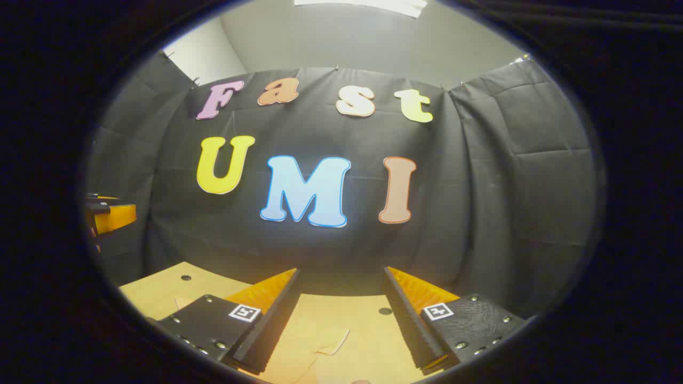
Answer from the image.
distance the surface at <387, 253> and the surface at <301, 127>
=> About 82.9 centimetres.
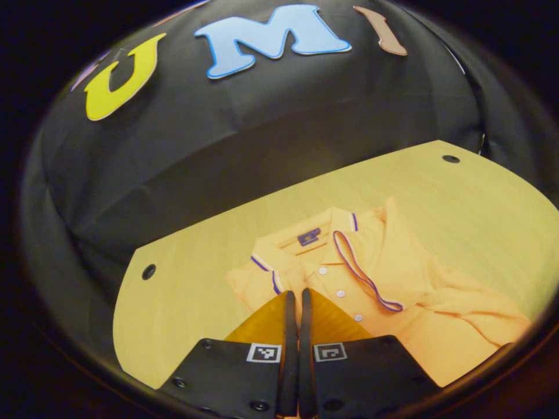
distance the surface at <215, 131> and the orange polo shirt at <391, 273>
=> About 49.3 centimetres.
